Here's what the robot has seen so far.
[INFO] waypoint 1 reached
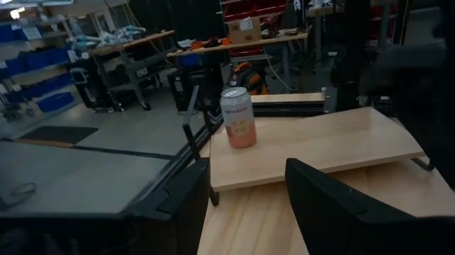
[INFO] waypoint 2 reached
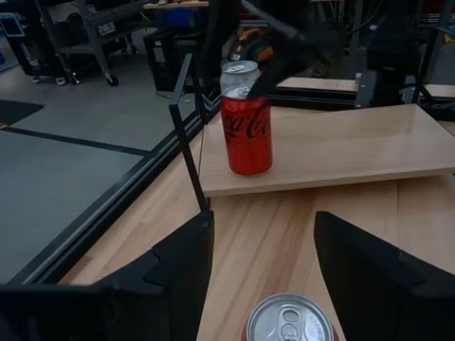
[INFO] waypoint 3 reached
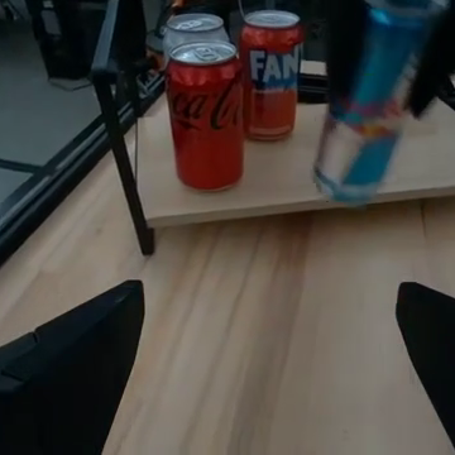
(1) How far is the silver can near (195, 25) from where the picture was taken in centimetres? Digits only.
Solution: 38.3
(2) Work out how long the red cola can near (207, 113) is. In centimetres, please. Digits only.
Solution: 12.5
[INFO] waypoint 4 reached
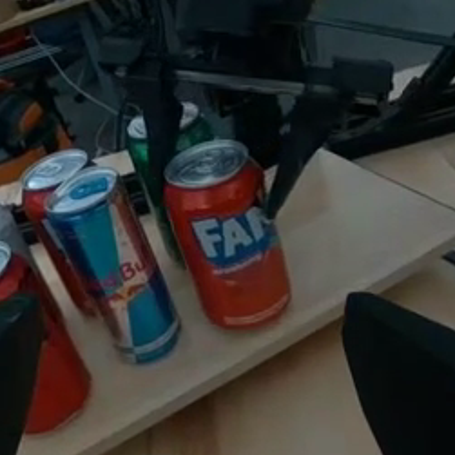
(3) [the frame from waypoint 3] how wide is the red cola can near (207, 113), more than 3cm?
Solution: Yes
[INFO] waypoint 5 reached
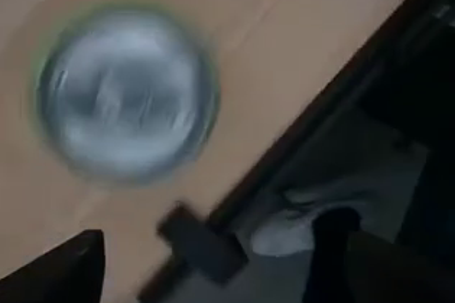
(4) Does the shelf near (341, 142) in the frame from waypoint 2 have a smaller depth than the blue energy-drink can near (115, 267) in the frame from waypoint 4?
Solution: No
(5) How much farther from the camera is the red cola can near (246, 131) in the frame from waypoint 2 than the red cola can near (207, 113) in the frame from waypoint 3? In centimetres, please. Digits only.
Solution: 6.9
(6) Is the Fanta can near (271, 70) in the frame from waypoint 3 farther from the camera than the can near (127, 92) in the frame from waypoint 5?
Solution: Yes
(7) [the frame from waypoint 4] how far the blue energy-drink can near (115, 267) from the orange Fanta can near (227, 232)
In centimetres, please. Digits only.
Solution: 7.4
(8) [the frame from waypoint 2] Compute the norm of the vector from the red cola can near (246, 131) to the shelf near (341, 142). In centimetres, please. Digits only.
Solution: 18.1
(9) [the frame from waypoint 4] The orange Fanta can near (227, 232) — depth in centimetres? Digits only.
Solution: 36.2
